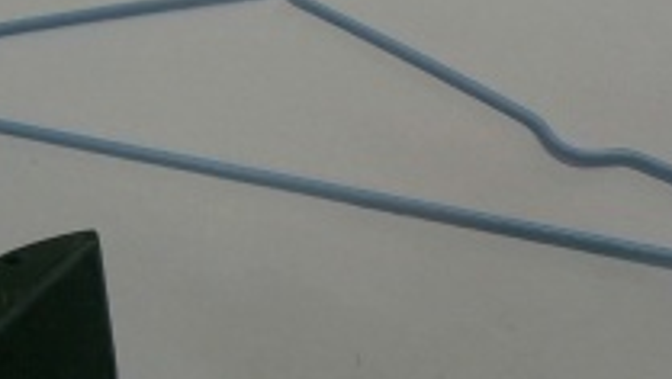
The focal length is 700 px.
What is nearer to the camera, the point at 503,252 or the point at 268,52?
the point at 503,252

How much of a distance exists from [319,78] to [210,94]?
0.045 metres

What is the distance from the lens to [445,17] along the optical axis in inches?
11.93

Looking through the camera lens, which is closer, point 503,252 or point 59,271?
point 59,271

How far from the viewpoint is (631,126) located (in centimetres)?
25.6

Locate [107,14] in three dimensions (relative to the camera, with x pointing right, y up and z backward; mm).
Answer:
(-102, 78, -325)

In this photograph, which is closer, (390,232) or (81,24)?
(390,232)

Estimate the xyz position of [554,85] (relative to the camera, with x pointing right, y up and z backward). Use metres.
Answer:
(0.087, 0.041, -0.273)

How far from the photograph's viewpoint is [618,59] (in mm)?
278

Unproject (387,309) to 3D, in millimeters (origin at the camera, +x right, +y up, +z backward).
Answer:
(17, -39, -223)

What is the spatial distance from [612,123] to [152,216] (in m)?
0.174

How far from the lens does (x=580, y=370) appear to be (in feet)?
0.665

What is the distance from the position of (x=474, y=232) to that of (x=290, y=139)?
8.0 cm

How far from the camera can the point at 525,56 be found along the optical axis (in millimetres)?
284

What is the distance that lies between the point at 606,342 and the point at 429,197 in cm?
7.8

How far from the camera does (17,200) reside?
0.268 meters

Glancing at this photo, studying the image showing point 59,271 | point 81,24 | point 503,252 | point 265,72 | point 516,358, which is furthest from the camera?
point 81,24

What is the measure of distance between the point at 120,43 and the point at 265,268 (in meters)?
0.138

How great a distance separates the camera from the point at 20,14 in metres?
0.335

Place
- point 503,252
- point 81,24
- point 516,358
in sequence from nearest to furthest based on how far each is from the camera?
point 516,358 < point 503,252 < point 81,24

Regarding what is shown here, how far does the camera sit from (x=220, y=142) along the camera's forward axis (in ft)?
0.901

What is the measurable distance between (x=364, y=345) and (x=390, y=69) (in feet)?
0.401

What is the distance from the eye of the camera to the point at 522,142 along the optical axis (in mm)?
258
